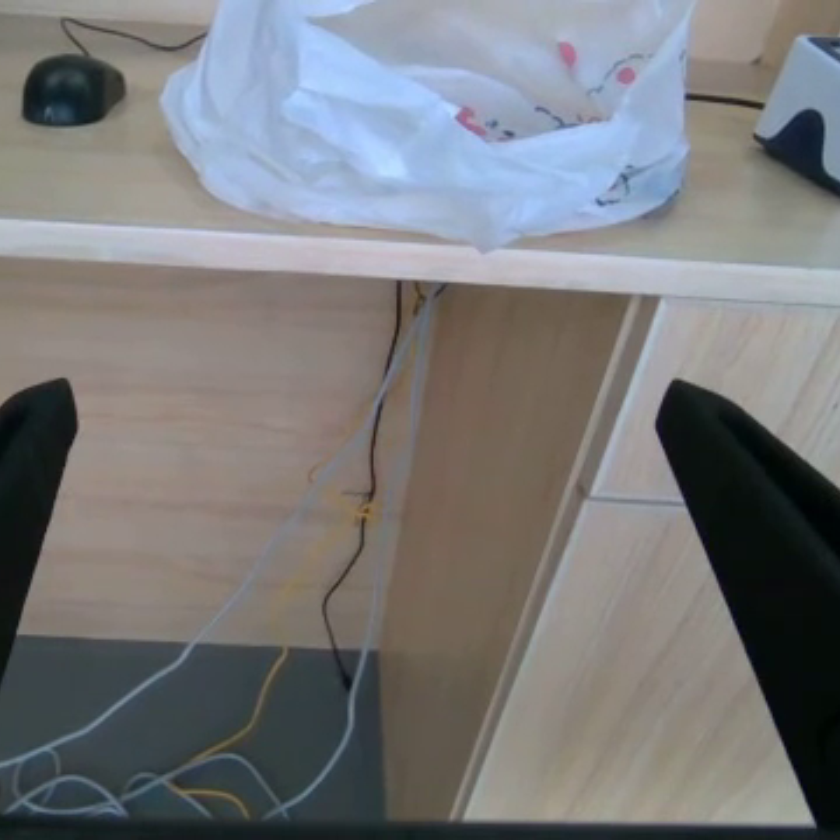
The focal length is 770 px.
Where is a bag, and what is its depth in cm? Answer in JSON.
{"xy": [437, 106], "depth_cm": 26.7}
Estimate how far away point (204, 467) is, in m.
1.071
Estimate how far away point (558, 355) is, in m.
0.494
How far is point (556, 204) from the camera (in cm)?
28.9
